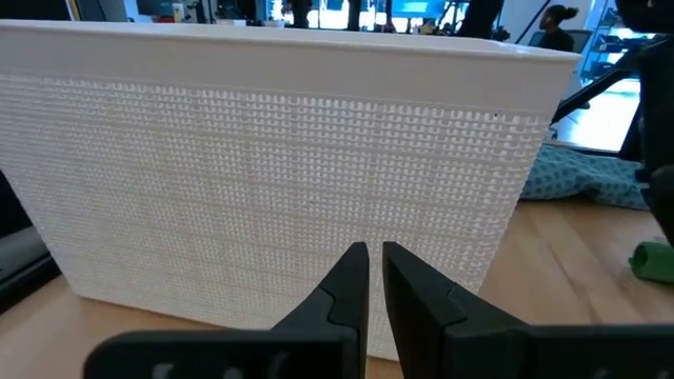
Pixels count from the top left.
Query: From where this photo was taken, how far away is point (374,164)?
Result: 17.2 centimeters.
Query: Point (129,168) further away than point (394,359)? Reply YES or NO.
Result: NO.
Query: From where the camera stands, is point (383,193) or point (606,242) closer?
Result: Point (383,193).
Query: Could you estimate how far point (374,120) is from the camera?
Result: 16.1 centimeters.
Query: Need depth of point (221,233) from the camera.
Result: 21.6 centimeters.
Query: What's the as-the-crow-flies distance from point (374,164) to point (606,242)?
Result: 39.3 centimeters.
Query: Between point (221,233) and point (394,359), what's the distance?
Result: 15.6 centimeters.
